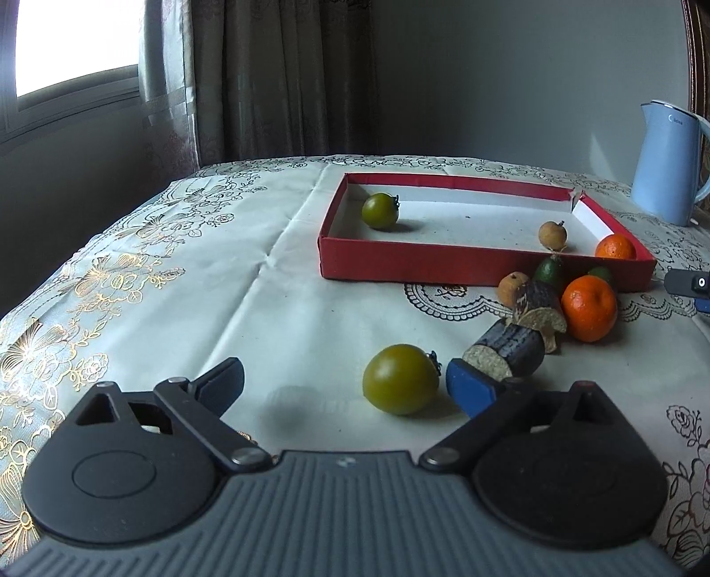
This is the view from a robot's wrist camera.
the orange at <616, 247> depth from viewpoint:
21.4 centimeters.
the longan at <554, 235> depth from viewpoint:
27.2 centimeters.
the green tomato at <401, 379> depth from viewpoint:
13.5 centimeters.
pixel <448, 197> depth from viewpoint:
37.6 centimeters.
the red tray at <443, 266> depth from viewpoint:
22.7 centimeters.
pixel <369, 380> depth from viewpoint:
14.2 centimeters.
